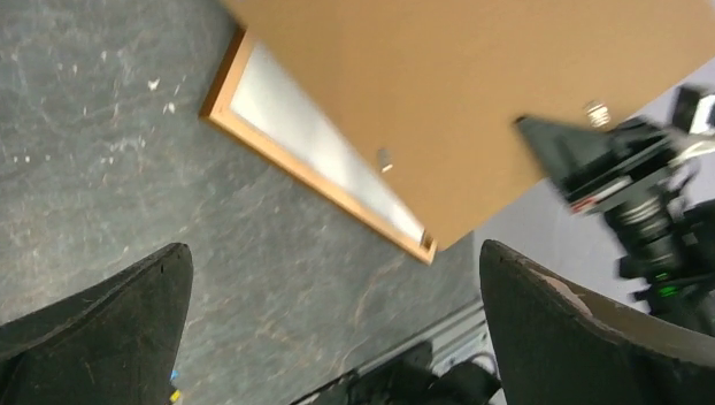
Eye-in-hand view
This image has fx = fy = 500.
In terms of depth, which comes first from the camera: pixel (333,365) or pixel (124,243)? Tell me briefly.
Closer: pixel (124,243)

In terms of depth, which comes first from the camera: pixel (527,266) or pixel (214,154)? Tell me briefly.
Closer: pixel (527,266)

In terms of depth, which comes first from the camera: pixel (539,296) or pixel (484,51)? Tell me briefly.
Closer: pixel (539,296)

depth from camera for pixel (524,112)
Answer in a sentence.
It's about 43.6 cm away.

